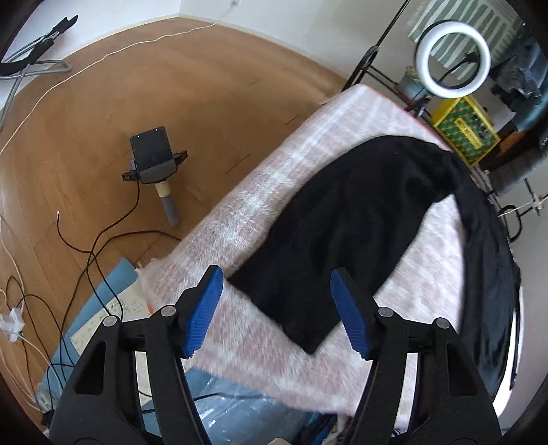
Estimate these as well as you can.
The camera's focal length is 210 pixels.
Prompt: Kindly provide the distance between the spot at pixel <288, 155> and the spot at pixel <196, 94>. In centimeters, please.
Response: It's about 63.7 cm.

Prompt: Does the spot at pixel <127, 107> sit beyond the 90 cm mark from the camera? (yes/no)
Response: no

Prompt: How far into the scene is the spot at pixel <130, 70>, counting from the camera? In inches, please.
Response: It's 23.9 in away.

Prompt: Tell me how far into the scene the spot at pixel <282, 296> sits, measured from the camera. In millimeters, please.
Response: 138 mm or so.

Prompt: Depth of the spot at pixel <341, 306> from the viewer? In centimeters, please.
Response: It's roughly 9.2 cm from the lens.

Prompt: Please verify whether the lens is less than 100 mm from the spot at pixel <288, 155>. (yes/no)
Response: no

